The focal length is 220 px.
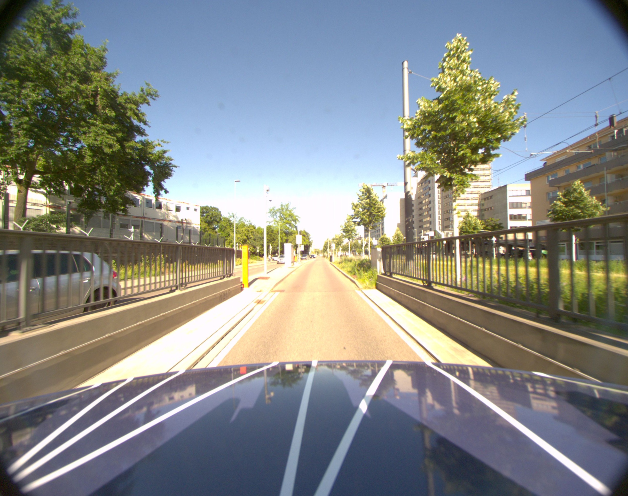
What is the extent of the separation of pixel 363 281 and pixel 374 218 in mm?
7497

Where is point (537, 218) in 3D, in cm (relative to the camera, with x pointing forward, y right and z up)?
(3780, 3811, 552)

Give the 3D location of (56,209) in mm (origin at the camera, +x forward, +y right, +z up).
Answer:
(20066, -23544, 3698)

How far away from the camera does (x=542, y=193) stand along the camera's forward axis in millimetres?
36815

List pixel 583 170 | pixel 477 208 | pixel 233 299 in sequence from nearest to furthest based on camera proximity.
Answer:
pixel 233 299
pixel 583 170
pixel 477 208

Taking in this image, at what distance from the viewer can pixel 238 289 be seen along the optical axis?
7666 millimetres

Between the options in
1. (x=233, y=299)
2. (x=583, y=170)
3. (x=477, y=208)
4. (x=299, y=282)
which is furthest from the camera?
(x=477, y=208)

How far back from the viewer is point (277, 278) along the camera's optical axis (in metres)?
12.0

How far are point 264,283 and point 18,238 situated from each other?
9.40 metres

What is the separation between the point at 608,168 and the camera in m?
27.3

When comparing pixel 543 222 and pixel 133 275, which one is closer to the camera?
pixel 133 275

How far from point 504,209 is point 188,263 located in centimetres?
8528

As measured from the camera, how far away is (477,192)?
7528cm

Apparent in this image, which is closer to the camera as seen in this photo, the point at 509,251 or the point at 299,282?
the point at 509,251

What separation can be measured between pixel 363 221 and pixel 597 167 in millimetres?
36244

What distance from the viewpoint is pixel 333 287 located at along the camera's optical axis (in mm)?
9253

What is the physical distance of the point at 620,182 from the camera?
26.1 metres

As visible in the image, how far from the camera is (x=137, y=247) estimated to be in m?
14.0

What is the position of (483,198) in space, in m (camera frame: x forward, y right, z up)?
(73.93, 56.43, 17.52)

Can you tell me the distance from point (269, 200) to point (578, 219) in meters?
21.7

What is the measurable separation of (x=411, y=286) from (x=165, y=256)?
5.69 meters

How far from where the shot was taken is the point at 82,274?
9.18 feet

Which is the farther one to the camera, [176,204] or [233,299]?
[176,204]
